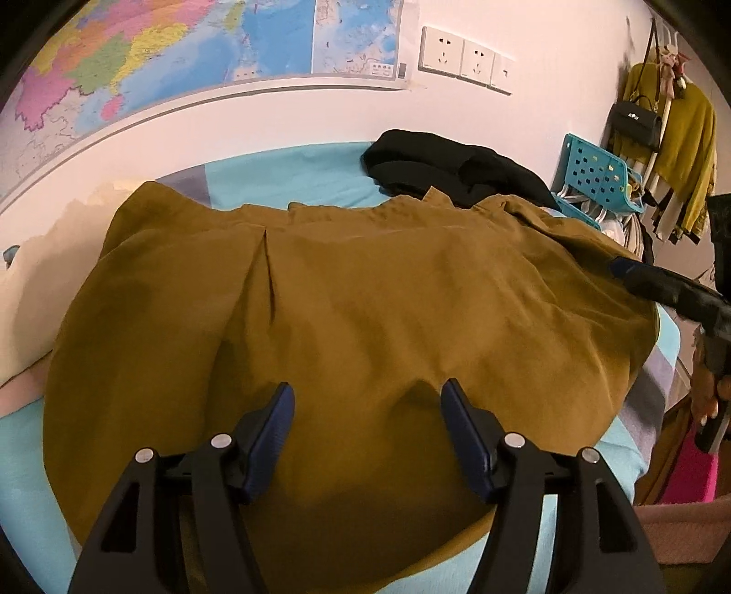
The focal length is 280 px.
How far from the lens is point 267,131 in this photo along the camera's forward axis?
313mm

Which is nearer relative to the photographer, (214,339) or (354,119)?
(214,339)

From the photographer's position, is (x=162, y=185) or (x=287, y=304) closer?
(x=287, y=304)

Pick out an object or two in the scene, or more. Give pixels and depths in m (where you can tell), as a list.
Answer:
- bed [283,178]: 0.356 m
- wall map [183,50]

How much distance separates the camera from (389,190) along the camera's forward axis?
33.6cm

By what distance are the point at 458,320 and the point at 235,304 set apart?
122 millimetres

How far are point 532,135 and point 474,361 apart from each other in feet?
2.354

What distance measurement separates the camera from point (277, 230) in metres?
0.191

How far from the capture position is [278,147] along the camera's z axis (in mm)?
337

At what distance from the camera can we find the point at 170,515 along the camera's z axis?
0.051 metres

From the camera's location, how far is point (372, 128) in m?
0.376

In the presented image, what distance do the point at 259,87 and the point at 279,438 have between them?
15.81 inches

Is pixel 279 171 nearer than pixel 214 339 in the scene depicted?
No

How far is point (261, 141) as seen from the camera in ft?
1.047

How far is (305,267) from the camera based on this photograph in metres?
0.167

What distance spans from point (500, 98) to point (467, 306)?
56.5cm

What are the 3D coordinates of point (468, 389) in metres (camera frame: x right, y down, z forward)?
(0.047, 0.033, 0.120)

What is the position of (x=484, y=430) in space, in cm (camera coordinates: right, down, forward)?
(3.7, 3.6, 7.8)
